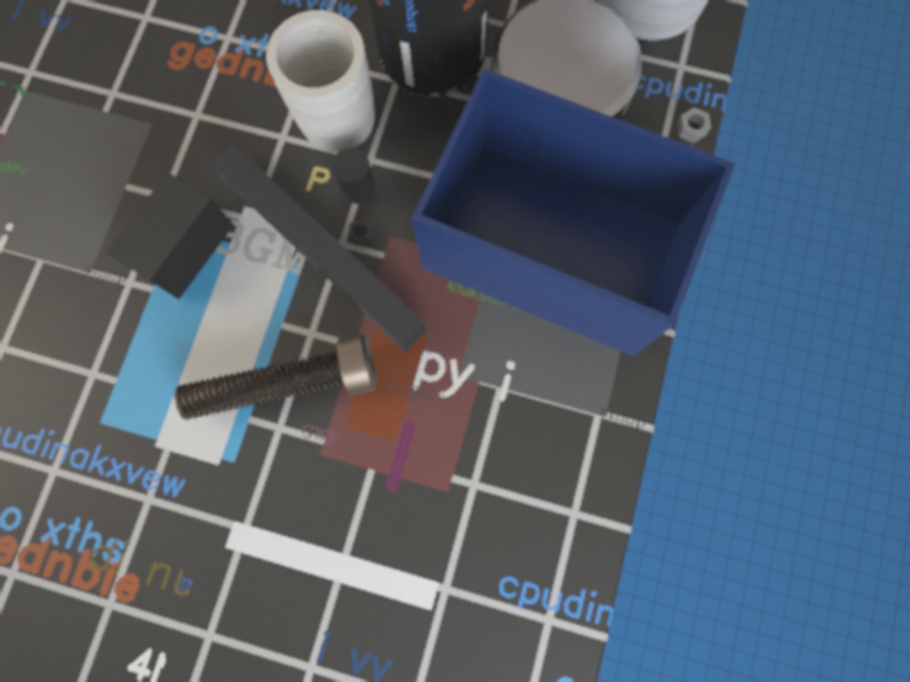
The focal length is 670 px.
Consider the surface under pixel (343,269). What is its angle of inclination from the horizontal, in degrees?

0

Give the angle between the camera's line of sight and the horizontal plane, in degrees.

78

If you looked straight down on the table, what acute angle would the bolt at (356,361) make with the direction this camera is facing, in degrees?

81

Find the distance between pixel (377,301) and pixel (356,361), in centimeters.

4

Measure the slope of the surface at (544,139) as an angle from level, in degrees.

90

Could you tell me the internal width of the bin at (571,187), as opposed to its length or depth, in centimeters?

8

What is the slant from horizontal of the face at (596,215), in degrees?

0

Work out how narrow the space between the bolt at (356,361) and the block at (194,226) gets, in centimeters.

5

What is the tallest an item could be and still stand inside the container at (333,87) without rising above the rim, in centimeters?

6

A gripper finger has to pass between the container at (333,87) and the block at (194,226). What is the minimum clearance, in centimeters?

6

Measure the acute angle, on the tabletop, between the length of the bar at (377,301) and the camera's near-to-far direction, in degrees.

43

